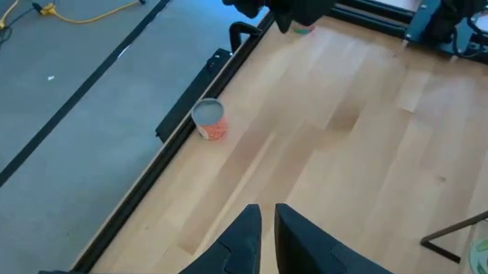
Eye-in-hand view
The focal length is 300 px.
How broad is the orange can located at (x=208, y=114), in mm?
Close to 59 mm.

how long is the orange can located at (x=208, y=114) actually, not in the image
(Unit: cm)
I'd say 8.4 cm.

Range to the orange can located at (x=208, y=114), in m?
The orange can located at (x=208, y=114) sits about 0.582 m away.

